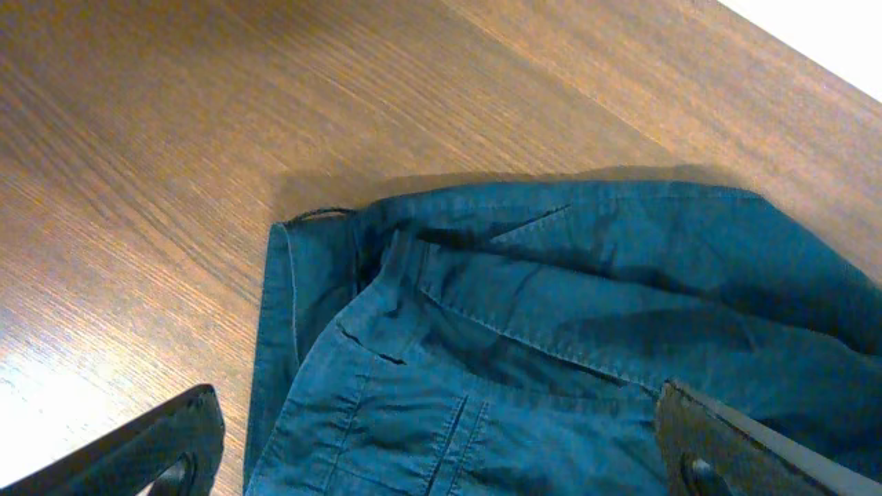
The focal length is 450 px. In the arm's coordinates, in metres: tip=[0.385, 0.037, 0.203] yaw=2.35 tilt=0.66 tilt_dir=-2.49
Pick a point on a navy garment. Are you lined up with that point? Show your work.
Navy garment: at (488, 312)
Going straight down, the gripper lands at: (409, 360)
Offset right in the picture ≈ 0.054 m
Offset up in the picture ≈ 0.033 m
Picture right, in the arm's axes = (cos(yaw), sin(yaw)) = (cos(2.35), sin(2.35)) = (-0.703, 0.711)
Picture up, in the arm's axes = (-sin(yaw), cos(yaw)) = (-0.711, -0.703)
Move = offset right × picture right + offset up × picture up = 0.054 × (-0.703, 0.711) + 0.033 × (-0.711, -0.703) = (-0.061, 0.015) m
Goal = tip + move = (0.385, 0.037) + (-0.061, 0.015) = (0.324, 0.052) m
Length of the move = √((-0.061)² + 0.015²) = 0.063 m
Lined up (within 0.02 m)? 0.063 ≥ 0.02, so no
